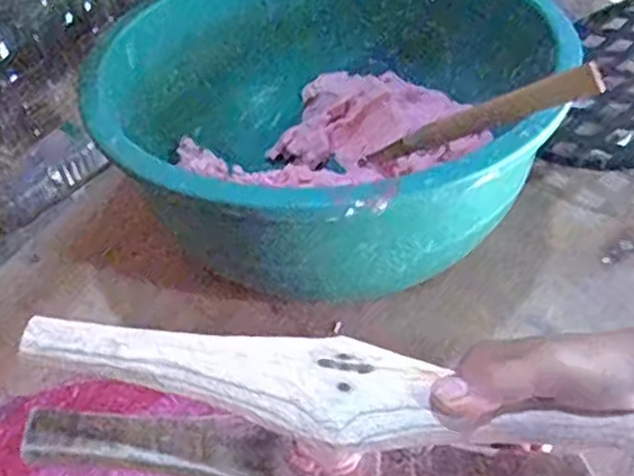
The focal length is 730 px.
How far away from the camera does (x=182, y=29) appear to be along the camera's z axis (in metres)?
0.83

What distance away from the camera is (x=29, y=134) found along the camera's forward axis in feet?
3.20

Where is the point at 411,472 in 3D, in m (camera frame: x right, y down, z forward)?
(0.048, 0.119, 0.372)

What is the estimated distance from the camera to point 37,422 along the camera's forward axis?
353mm

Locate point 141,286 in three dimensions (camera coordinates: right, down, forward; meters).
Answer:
(-0.181, 0.050, 0.746)

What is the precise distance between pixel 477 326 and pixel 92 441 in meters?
0.43

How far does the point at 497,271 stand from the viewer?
2.399ft

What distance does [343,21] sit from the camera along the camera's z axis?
2.889 feet

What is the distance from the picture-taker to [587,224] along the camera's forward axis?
30.19 inches

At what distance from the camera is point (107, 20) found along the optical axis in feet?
3.46

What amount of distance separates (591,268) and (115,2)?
749mm

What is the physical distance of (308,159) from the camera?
0.84 metres

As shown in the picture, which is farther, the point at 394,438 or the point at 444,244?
the point at 444,244

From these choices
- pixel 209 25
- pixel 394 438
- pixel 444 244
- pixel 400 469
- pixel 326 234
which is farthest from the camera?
pixel 209 25

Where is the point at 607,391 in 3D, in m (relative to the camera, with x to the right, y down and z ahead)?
(0.139, 0.074, 0.354)

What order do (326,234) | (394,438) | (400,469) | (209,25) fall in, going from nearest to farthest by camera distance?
(394,438), (400,469), (326,234), (209,25)

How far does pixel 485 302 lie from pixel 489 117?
184 mm

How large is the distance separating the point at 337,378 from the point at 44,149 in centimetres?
75.2

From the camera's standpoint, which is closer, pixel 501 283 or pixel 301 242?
pixel 301 242

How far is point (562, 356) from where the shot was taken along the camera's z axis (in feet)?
1.15

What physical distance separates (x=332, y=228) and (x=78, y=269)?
1.134ft

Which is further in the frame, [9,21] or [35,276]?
[9,21]

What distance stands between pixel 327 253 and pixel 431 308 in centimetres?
16.3
